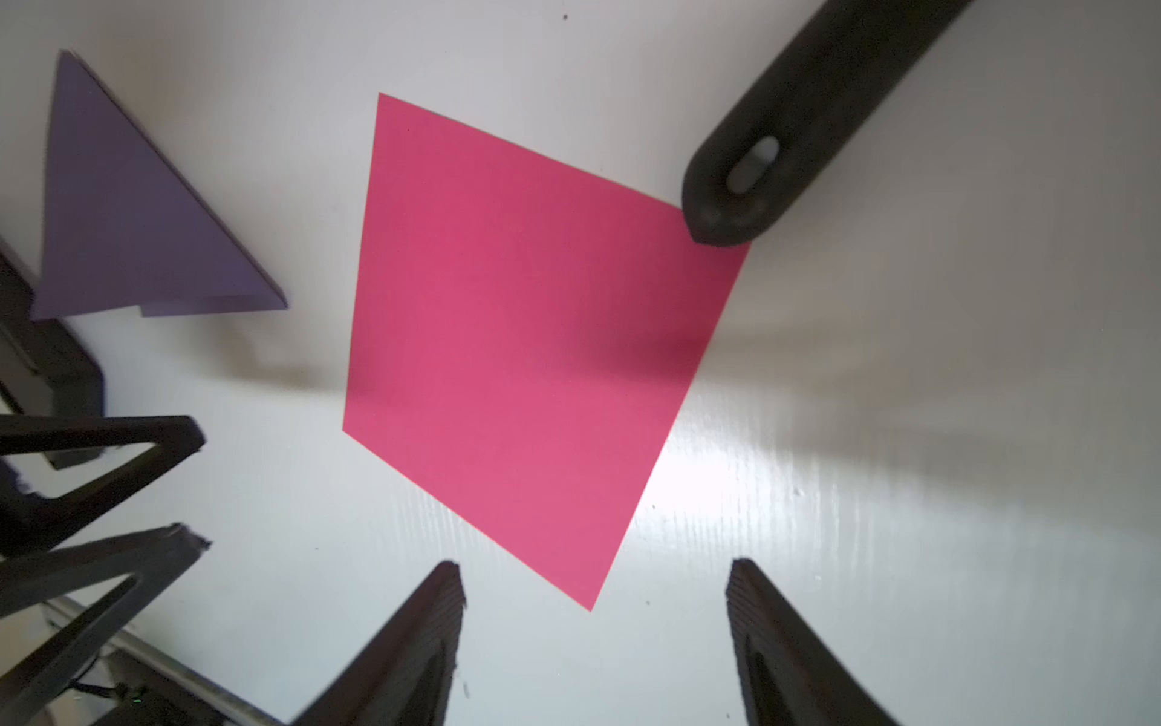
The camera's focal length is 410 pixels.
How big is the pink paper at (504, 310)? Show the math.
Actual size ≈ 13.7 cm
Opposite edges: (427, 491), (567, 166)
Size in the image = √((567 - 427)² + (491 - 166)²) = 354 px
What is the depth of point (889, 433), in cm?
11.0
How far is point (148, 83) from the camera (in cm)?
19.1
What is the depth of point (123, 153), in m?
0.208
